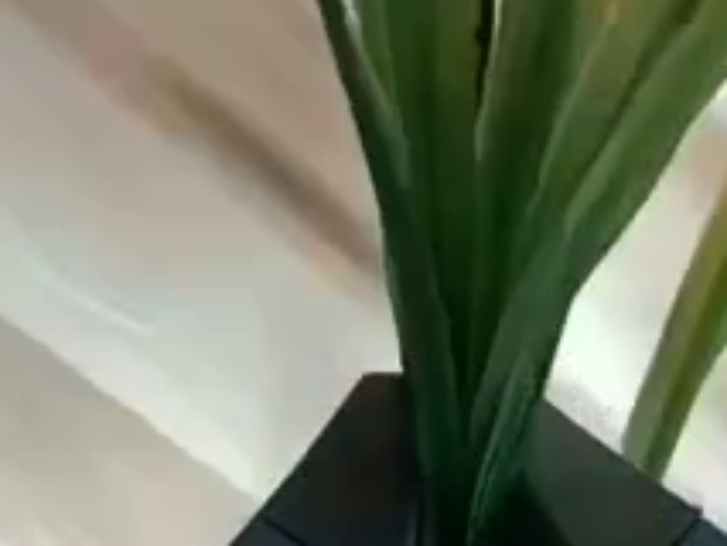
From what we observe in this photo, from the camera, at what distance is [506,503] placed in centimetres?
8.4

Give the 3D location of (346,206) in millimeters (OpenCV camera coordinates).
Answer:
(-2, -9, 152)

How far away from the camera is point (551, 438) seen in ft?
0.294

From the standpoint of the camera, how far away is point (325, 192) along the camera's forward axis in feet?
0.497

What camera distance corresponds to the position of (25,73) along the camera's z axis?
14.2 cm

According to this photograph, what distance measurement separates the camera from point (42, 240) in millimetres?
149

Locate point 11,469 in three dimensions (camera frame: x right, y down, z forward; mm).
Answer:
(-51, 28, 160)

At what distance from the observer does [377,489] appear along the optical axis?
0.080 m

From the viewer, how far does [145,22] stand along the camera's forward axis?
0.464ft

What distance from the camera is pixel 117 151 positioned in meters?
0.147

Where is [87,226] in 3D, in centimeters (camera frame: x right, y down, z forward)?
(-3.7, -0.6, 14.9)

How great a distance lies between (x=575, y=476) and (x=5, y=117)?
94mm

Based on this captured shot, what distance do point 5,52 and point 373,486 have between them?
0.088 metres

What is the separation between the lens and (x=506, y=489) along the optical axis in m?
0.084
